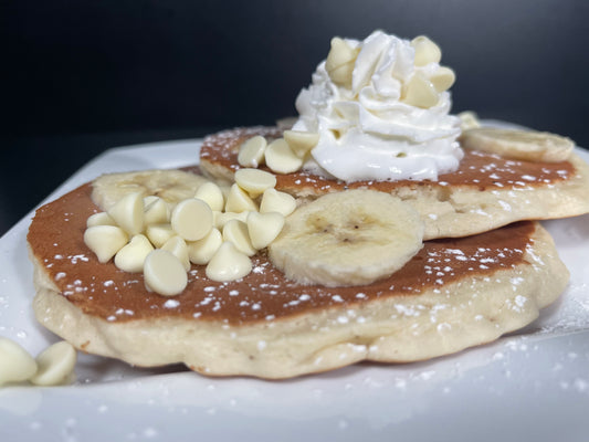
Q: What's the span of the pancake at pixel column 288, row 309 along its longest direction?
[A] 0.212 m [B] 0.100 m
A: [B] 0.100 m
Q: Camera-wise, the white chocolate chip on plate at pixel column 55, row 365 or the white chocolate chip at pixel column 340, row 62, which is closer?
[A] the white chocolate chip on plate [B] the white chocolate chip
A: [A] the white chocolate chip on plate
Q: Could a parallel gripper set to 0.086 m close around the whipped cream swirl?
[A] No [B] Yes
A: [B] Yes
